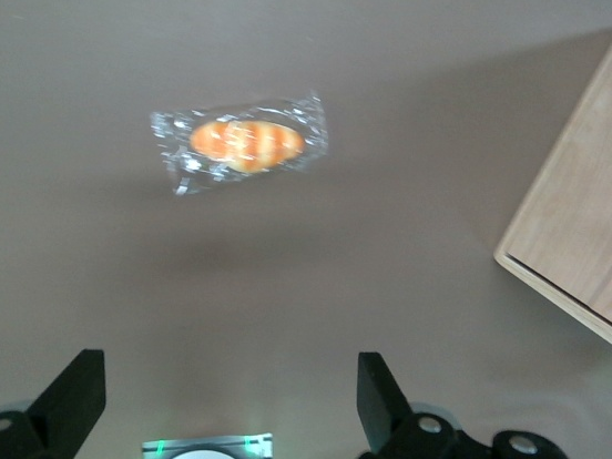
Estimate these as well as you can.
Prompt: Let's figure out how wide the wrapped bread roll located at 242,143 is. Answer in inches. A rough figure will do.
Response: The wrapped bread roll located at 242,143: about 3 inches.

Prompt: If I'm looking through this camera, how far away is the box located at 567,226? Answer in inches. A rough figure will do.
Response: Approximately 20 inches.

Prompt: Could you tell me how long the wrapped bread roll located at 242,143 is in the real world? Answer in inches. A rough figure will do.
Response: Approximately 8 inches.

